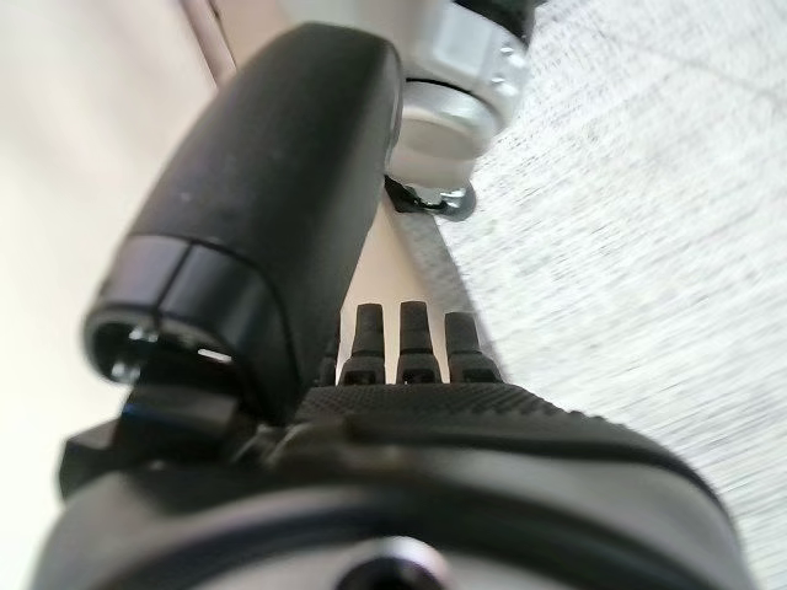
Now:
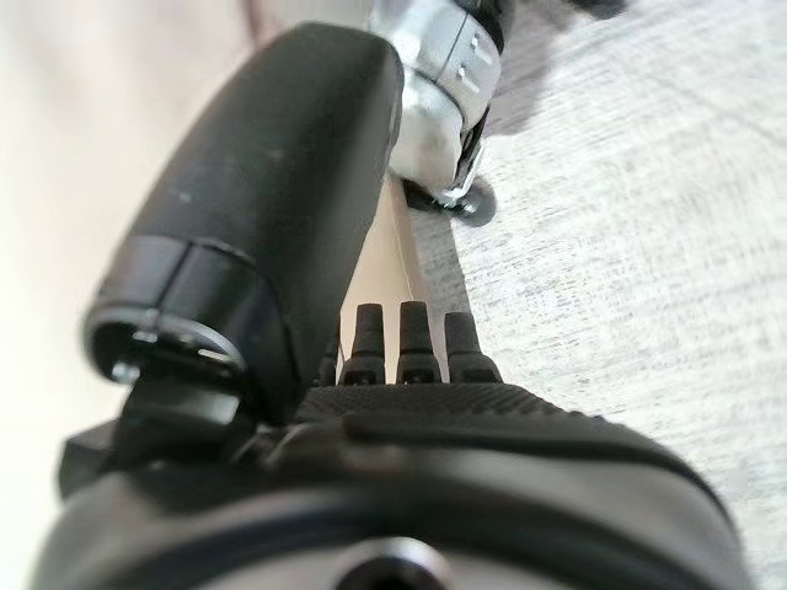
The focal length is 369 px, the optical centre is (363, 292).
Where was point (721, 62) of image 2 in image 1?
[658, 25]
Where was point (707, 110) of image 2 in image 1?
[655, 71]
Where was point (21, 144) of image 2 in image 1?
[22, 225]
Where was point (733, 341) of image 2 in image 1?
[723, 280]
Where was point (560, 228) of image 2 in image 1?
[541, 206]
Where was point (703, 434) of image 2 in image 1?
[714, 373]
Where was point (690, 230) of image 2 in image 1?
[662, 185]
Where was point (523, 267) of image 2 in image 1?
[514, 250]
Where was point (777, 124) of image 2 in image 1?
[721, 73]
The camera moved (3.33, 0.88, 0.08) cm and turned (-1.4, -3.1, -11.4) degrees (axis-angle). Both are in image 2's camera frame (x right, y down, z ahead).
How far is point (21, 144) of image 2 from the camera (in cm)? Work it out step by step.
In image 1: (22, 225)
Lens distortion: small
Corrected for the turn = (22, 225) rotated by (1.4, 3.1, 11.4) degrees = (75, 157)
Shift in x = 75 - 21 = 54 px
Pixels from centre = 75 - 363 = -288 px
Depth = (focal length * move right - pixels from centre * move ahead) / shift = (369 * 3.33 - (-288) * 0.08) / 54 = (1228.77 - (-23.04)) / 54 = 1251.81 / 54 = 23.2 cm
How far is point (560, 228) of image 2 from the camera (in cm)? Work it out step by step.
In image 1: (541, 206)
Lens distortion: small
Corrected for the turn = (541, 206) rotated by (1.4, 3.1, 11.4) degrees = (582, 234)
Shift in x = 582 - 560 = 22 px
Pixels from centre = 582 - 363 = 219 px
Depth = (focal length * move right - pixels from centre * move ahead) / shift = (369 * 3.33 - 219 * 0.08) / 22 = (1228.77 - 17.52) / 22 = 1211.25 / 22 = 55.1 cm
